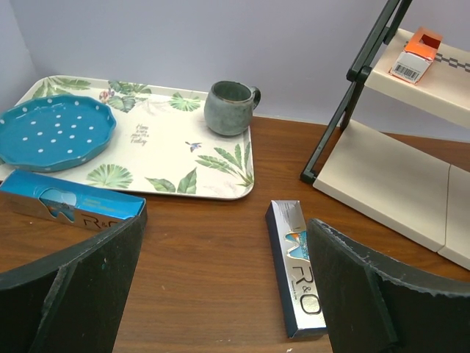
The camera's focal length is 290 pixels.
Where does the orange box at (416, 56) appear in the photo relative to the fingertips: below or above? In the photo, the orange box at (416, 56) is above the fingertips.
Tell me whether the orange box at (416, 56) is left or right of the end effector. From what I can see, right.
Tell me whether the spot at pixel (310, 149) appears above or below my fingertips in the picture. In the picture, the spot at pixel (310, 149) is above the fingertips.
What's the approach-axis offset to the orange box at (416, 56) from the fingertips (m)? Roughly 0.251m ahead of the tips.
